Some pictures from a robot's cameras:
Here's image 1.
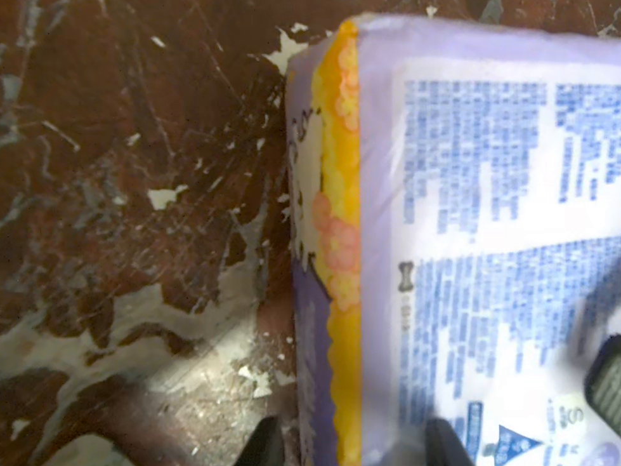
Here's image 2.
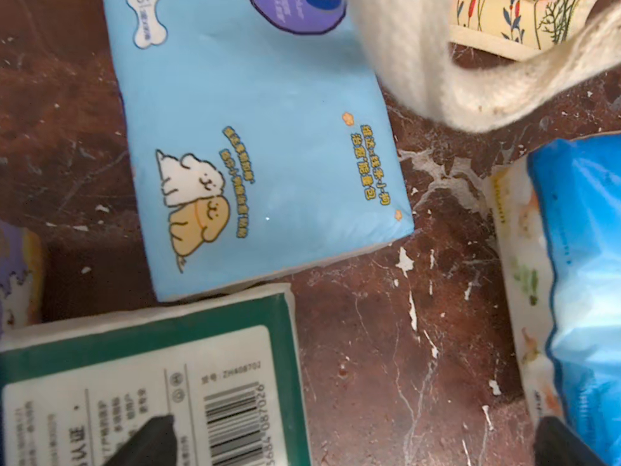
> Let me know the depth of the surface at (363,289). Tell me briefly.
About 0.223 meters.
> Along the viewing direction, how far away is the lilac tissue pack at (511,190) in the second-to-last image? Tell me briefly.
About 0.083 meters from the camera.
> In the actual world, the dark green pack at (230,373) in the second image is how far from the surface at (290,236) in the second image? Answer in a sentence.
The distance is about 0.047 meters.
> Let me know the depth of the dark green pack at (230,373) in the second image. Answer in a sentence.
That's 0.149 meters.
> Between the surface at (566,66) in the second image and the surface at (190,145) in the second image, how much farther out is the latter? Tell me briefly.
Estimated 0.045 meters.
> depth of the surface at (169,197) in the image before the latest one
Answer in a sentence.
I'd estimate 0.117 meters.
